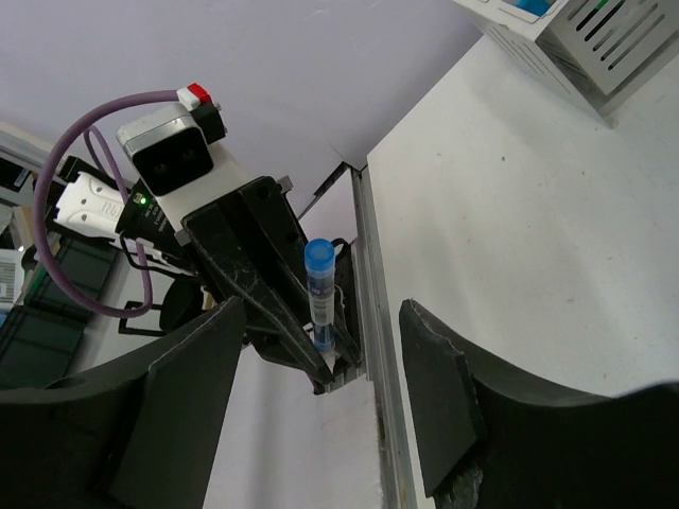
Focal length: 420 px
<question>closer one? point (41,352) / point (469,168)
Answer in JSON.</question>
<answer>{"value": "point (469,168)"}</answer>
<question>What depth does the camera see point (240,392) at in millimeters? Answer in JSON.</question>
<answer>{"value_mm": 795}</answer>
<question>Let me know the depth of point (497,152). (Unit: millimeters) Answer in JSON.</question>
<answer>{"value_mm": 491}</answer>
